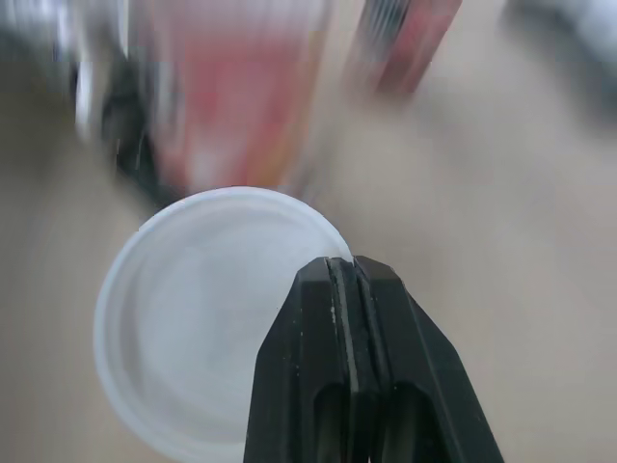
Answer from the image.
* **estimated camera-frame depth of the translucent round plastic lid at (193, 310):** 10.1 cm
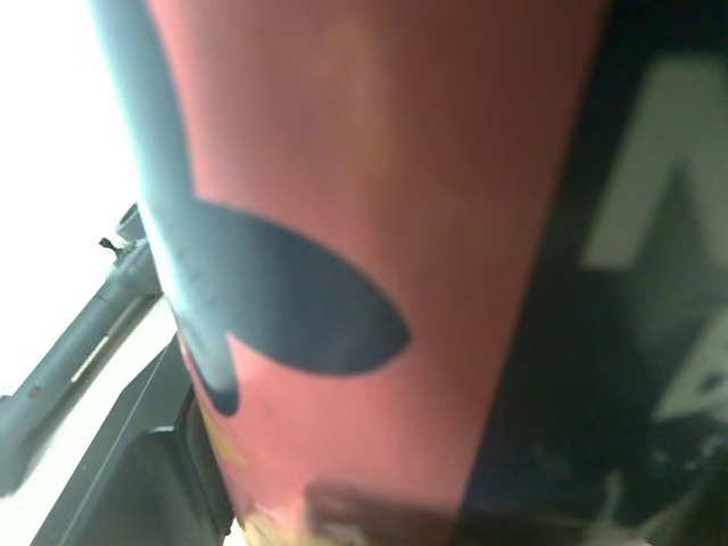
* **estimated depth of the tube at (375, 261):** 4.4 cm
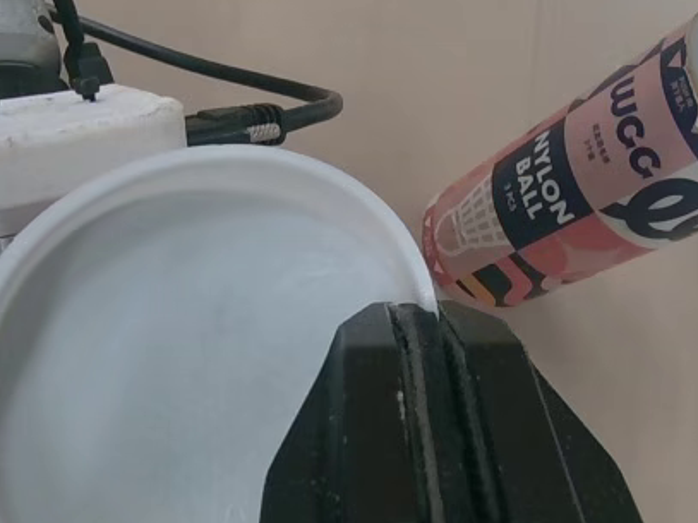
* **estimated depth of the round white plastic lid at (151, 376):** 10.4 cm
